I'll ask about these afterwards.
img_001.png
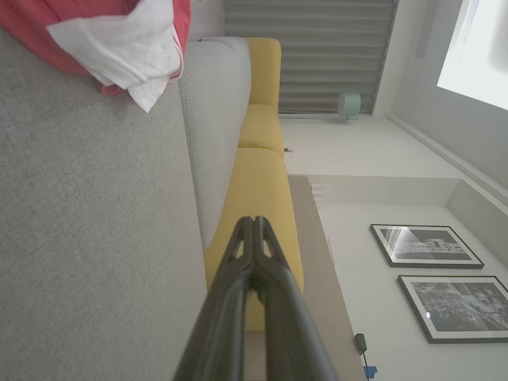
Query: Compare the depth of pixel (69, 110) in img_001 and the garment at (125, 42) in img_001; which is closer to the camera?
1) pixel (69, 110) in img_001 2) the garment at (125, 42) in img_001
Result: 2
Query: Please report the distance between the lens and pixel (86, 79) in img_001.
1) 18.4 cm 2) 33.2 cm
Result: 1
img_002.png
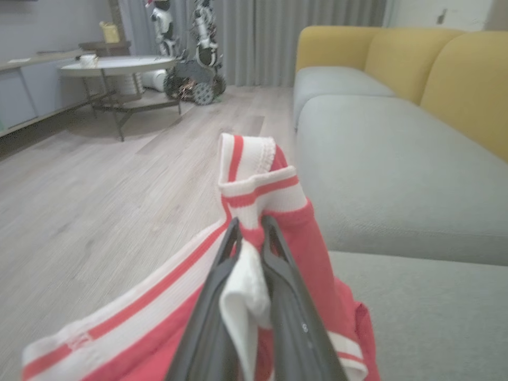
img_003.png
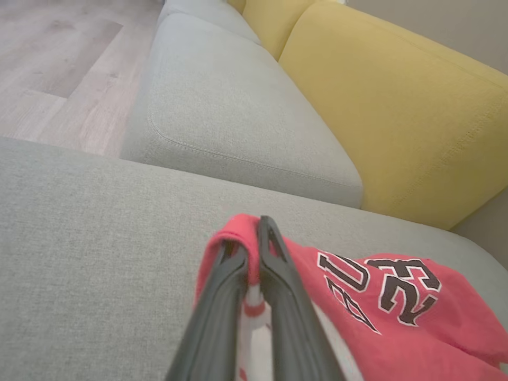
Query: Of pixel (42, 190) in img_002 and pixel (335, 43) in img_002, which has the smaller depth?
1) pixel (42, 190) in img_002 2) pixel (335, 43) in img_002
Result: 1
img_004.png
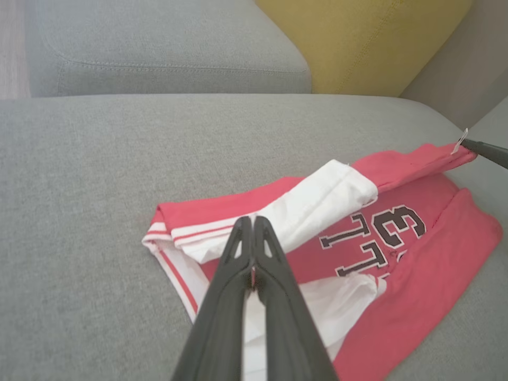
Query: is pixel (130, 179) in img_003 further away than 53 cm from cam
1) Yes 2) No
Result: 2
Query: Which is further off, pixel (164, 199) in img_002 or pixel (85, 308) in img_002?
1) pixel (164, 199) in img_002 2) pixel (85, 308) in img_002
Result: 1
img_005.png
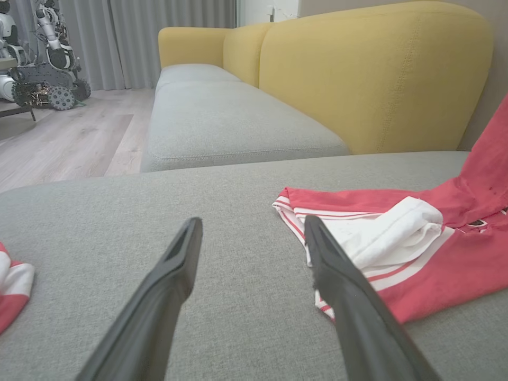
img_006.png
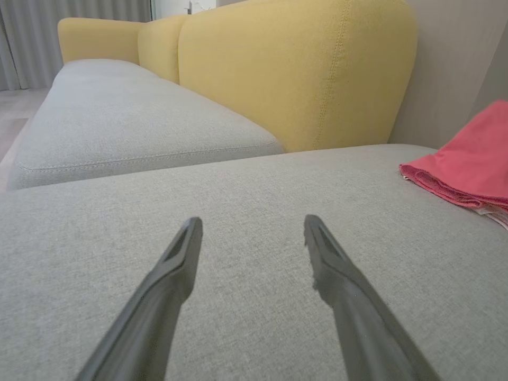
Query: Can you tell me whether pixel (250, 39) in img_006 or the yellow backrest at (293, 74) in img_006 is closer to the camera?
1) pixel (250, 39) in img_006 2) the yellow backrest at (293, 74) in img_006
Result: 2
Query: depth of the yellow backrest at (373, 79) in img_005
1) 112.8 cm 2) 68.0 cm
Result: 2
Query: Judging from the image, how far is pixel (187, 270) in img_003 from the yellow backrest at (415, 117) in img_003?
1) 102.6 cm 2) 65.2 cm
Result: 2
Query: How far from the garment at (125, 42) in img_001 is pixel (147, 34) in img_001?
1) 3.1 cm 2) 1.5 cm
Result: 2
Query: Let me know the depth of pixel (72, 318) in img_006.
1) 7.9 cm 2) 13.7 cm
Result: 2
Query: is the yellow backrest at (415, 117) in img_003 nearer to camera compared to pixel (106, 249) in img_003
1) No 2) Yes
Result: 1
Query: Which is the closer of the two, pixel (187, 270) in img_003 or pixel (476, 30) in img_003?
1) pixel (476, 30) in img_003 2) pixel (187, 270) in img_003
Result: 2
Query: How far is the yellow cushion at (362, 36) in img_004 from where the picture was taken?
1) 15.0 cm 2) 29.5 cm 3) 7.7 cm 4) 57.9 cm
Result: 4
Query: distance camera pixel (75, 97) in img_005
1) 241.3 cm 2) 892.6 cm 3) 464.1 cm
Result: 1
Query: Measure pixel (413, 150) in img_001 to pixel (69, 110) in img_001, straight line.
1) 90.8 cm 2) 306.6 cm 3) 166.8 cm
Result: 2
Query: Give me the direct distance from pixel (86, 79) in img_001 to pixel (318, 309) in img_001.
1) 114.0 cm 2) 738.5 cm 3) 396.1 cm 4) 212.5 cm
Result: 1
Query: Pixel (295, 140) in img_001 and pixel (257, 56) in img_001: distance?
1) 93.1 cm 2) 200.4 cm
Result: 1
